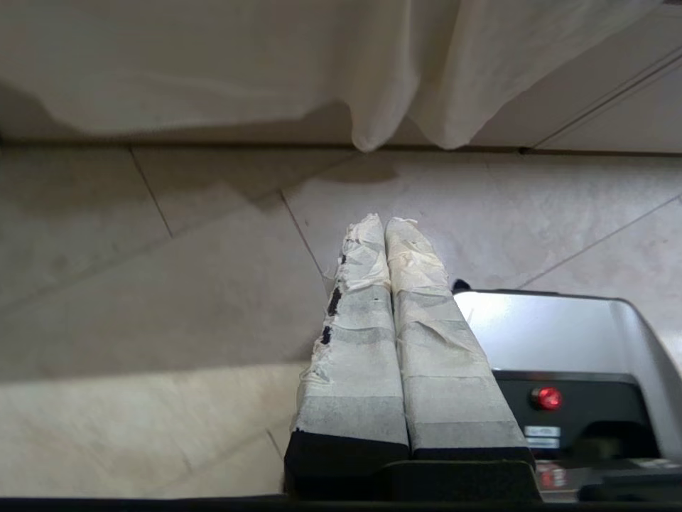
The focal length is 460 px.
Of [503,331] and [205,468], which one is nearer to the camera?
[503,331]

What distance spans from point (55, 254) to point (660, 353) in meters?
0.838

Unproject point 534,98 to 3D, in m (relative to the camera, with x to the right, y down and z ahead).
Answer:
(0.253, -0.206, 0.604)

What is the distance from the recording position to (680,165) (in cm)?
91.2

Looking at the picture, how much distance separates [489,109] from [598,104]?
188 mm

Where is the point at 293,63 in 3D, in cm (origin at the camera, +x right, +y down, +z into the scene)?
(-3.9, -15.8, 38.3)

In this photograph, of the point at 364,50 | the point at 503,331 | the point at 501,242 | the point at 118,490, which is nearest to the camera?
the point at 364,50

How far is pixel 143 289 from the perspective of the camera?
2.299ft

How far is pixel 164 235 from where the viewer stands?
2.348 ft

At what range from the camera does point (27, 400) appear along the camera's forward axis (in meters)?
0.653

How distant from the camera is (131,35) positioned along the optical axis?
33.9 centimetres

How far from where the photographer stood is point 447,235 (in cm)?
80.0

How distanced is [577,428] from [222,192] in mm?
593

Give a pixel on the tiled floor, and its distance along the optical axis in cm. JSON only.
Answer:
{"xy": [103, 284], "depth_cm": 69.2}

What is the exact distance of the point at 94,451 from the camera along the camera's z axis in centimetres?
66.0

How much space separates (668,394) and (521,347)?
8.01 inches

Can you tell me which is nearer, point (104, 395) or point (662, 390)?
point (662, 390)

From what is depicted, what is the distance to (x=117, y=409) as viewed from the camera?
673 mm
